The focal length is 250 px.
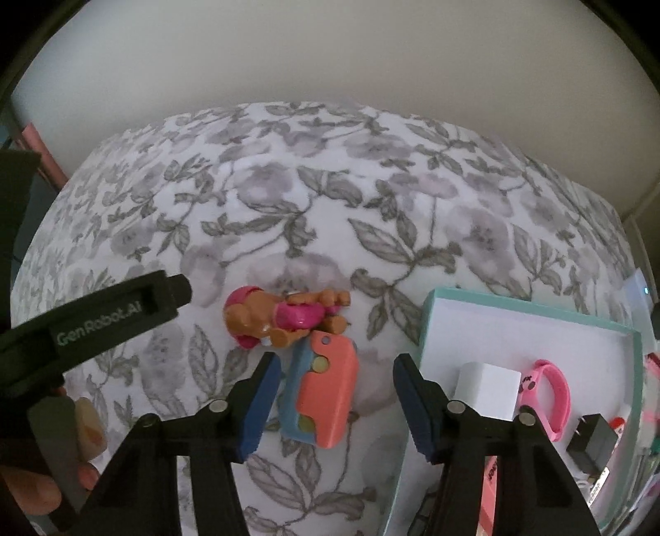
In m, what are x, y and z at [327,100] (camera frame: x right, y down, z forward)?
(-0.011, -0.290, 0.307)

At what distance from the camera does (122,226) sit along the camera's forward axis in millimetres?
233

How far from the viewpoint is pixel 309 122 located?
27.8 cm

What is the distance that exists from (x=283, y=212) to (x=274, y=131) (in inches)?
5.95

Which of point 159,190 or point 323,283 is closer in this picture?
point 323,283

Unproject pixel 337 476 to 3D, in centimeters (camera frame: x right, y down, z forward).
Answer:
(0.2, 12.2, 13.4)

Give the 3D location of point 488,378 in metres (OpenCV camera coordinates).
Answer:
(0.092, 0.053, 0.126)

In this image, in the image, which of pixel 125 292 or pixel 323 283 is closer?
pixel 125 292

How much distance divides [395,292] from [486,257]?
9.2cm

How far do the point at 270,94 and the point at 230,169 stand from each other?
20.9 centimetres

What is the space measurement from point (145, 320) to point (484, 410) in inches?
6.94

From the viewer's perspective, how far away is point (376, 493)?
12.7cm

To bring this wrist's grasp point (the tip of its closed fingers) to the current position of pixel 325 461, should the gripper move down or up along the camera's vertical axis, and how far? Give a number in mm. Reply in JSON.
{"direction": "down", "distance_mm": 75}

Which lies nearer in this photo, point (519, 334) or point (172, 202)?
point (519, 334)

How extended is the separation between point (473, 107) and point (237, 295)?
397 mm

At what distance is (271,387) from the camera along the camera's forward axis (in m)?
0.092

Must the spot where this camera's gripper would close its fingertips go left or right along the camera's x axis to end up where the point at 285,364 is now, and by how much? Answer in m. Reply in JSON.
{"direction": "left", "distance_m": 0.034}

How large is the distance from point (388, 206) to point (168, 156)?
0.335 metres

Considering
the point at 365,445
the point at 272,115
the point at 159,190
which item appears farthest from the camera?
the point at 272,115

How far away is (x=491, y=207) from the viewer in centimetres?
21.2

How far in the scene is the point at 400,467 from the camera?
0.120 meters

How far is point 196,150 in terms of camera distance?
27.7 cm

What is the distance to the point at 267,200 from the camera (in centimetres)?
22.0

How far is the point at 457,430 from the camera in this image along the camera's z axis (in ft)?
0.218

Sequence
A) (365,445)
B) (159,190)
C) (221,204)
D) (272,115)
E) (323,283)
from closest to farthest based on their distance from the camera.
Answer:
(365,445) → (323,283) → (221,204) → (159,190) → (272,115)

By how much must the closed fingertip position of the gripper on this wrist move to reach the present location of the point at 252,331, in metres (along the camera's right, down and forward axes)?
(-0.050, -0.012, 0.014)

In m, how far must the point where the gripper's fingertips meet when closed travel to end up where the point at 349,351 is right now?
0.019
